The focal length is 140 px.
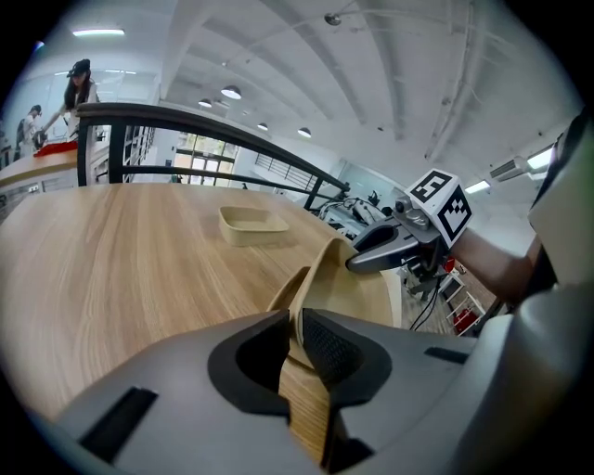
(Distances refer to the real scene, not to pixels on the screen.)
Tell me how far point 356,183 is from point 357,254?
6340 millimetres

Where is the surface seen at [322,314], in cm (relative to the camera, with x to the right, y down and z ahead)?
(1.9, 5.3, 9.3)

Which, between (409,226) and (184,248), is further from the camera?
(184,248)

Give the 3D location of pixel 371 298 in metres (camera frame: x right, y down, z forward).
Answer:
(0.112, 0.086, 0.183)

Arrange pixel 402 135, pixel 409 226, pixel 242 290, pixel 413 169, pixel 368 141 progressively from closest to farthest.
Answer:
pixel 409 226
pixel 242 290
pixel 402 135
pixel 413 169
pixel 368 141

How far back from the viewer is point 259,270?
264 mm

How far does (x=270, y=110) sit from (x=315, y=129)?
2213 millimetres

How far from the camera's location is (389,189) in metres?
4.868

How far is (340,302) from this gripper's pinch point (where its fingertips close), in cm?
8.3

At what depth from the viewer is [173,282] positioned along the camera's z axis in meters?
0.163

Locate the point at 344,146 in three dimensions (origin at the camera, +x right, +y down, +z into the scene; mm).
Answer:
(1982, -3766, 4879)

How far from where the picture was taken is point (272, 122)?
5.720 m

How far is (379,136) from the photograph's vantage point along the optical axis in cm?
393.7

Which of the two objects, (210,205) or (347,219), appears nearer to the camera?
(210,205)

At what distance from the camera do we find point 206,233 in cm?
28.3

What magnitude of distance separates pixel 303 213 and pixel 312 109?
6160 mm

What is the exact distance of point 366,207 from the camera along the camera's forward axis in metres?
1.131

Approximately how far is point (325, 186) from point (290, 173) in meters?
2.296

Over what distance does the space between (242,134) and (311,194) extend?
900 mm

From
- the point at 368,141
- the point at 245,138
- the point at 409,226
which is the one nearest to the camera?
the point at 409,226

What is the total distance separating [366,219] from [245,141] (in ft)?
3.533

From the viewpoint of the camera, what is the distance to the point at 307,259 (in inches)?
14.42

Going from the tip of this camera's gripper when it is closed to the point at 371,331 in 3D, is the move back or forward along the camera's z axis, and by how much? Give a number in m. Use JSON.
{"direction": "back", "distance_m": 0.047}

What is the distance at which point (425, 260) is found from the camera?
0.161 m

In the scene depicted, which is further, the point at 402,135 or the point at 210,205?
the point at 402,135

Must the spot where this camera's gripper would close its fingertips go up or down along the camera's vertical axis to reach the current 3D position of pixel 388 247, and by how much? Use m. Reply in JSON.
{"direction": "up", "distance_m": 0.043}

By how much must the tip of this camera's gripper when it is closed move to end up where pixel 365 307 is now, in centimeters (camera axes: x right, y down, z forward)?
(9.1, 4.4, 6.8)
